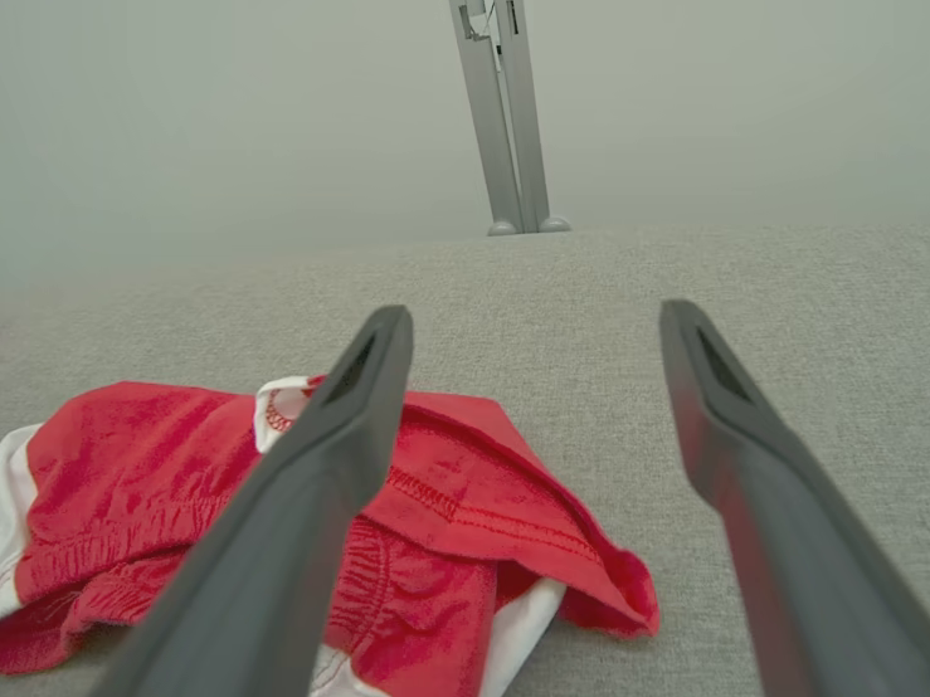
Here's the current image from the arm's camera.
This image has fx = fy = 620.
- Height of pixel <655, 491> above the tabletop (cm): 0
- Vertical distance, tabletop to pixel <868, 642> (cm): 16
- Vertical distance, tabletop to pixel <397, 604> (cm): 5
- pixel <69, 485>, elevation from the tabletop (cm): 4
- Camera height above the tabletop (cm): 22
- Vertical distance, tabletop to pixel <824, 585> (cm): 16
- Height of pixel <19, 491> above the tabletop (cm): 4
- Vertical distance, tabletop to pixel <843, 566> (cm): 16
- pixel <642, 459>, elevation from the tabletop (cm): 0
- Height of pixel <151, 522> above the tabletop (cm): 4
